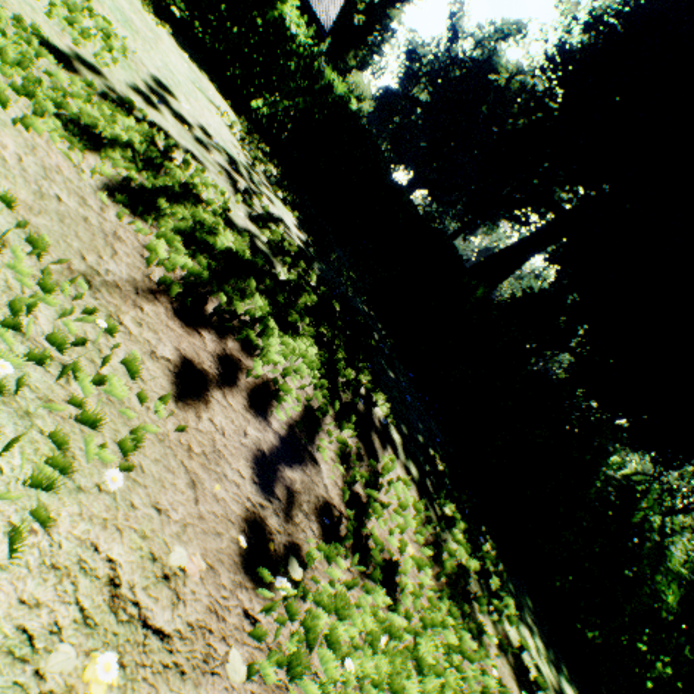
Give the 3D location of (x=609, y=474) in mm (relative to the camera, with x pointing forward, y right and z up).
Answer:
(7899, 4180, -2057)

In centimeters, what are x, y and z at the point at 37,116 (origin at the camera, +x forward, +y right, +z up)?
(295, -204, 150)

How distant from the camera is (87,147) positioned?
3.24m

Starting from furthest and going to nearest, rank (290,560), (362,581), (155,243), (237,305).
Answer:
(237,305), (155,243), (362,581), (290,560)

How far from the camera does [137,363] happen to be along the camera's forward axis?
2352 millimetres

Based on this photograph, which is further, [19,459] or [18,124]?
[18,124]

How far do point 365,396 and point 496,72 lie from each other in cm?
6431

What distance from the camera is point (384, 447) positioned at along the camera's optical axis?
195 inches

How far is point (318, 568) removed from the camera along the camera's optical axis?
2642 millimetres

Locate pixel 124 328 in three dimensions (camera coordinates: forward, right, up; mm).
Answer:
(2434, -1201, 97)

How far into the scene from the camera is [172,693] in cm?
143

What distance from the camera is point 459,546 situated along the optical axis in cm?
492

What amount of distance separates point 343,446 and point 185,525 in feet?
7.48

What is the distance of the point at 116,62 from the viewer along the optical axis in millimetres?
4927

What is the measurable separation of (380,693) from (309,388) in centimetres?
237

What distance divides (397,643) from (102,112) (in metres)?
4.48

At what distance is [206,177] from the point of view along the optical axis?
4.99 meters

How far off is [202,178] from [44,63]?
5.19ft

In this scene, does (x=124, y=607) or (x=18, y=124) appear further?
(x=18, y=124)

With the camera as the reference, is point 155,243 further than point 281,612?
Yes

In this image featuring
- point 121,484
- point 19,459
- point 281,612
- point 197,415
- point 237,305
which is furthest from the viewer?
point 237,305

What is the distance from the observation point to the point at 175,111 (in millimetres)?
5838

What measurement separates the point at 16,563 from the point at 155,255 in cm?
218
